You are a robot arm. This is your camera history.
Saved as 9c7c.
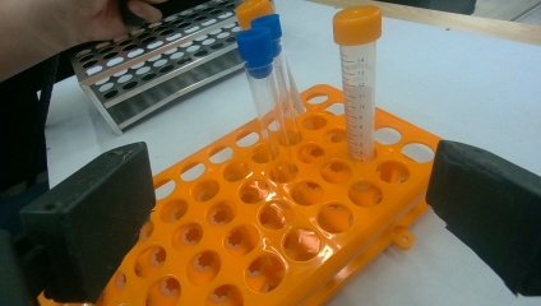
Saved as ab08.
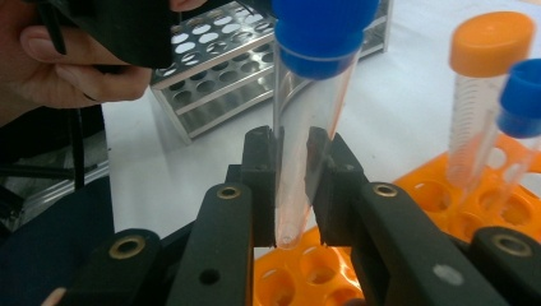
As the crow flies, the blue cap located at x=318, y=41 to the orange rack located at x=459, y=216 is 0.128 m.
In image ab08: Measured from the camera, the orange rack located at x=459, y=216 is 0.131 m away.
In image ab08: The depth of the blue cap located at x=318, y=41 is 0.048 m.
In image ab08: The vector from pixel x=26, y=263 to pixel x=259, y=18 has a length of 0.322 m.
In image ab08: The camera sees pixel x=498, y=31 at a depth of 0.085 m.
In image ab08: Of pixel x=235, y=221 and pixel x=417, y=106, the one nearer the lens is pixel x=235, y=221.
